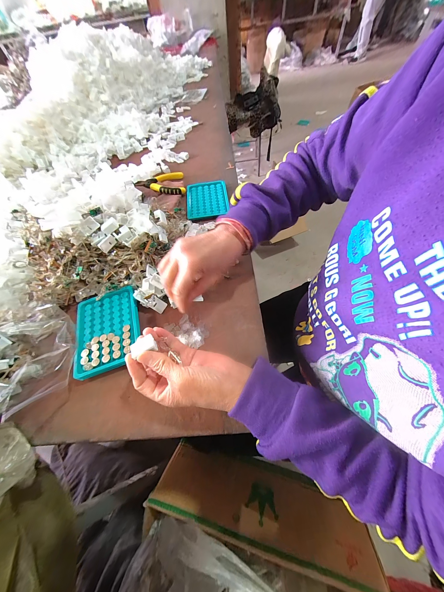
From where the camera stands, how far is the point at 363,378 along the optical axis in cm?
20.1

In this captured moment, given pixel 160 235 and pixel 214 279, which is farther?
pixel 160 235

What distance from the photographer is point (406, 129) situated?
6.44 inches

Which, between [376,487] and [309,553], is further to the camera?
[309,553]

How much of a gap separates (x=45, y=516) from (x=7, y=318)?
290 mm

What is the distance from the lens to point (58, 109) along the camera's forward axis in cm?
67.0

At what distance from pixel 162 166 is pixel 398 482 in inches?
29.13

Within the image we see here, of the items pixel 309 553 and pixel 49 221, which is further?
pixel 309 553

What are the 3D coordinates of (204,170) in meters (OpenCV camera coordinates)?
(-0.049, -0.354, 0.573)

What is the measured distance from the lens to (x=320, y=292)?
0.891 feet

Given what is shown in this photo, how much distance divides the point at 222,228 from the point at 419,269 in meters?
0.203

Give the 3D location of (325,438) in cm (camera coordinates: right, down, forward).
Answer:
(9.8, 13.5, 19.2)

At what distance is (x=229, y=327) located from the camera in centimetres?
31.4

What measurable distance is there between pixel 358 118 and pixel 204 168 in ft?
1.449

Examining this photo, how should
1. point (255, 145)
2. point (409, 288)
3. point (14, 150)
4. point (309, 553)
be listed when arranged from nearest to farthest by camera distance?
point (409, 288), point (309, 553), point (14, 150), point (255, 145)

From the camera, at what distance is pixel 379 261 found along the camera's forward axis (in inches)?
7.53

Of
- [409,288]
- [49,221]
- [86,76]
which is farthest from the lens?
[86,76]

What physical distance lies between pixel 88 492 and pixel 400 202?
2.939 ft

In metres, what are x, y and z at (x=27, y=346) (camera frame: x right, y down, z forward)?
(-0.315, 0.081, 0.330)

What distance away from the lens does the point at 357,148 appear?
0.744 ft

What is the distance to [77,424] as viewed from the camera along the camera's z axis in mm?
270

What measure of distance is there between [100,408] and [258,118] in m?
1.872

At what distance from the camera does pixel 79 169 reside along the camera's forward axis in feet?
1.961
